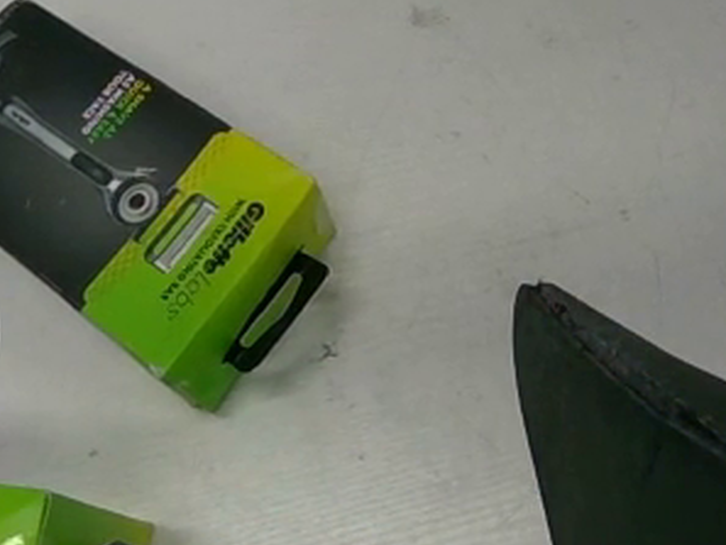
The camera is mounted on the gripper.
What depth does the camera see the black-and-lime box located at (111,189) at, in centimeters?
38.7
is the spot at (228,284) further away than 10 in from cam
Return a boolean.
True
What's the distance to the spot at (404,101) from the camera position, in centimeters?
44.4
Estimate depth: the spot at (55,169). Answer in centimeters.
39.3
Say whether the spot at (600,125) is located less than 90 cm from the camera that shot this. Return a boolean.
True
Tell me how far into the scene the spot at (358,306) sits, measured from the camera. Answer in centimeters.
41.3
